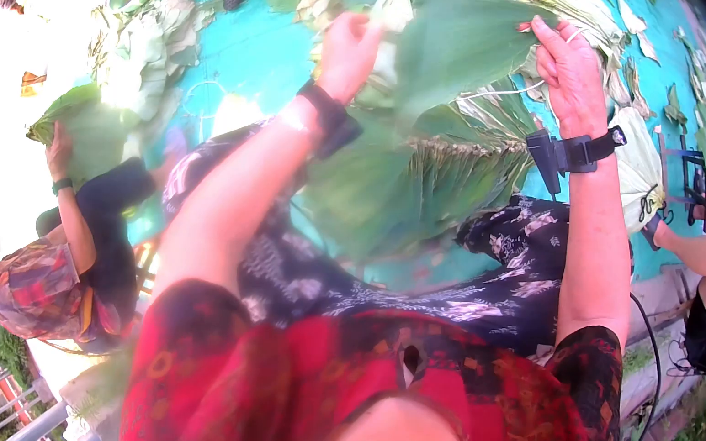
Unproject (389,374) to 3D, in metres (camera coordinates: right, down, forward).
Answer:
(0.033, 0.127, 0.208)

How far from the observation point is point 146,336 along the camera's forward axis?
16.4 cm

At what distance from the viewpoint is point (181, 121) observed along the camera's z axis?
84.9cm

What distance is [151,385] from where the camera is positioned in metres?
0.128

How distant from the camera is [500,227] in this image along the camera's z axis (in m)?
0.516

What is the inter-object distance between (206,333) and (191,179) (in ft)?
0.694

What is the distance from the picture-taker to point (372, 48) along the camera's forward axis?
302 mm

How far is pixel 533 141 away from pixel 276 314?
1.284 feet

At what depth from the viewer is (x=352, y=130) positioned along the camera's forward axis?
0.339 meters

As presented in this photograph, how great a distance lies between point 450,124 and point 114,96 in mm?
1372

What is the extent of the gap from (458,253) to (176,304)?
2.428 feet

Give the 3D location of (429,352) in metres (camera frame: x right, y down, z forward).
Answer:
(0.070, 0.117, 0.227)

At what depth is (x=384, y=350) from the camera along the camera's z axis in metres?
0.218

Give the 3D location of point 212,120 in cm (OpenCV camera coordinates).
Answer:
(-46.7, -34.6, 82.4)

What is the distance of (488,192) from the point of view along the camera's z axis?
61.4 centimetres

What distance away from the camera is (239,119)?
2.604ft

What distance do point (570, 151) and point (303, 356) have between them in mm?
328

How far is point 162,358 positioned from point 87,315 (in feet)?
2.308
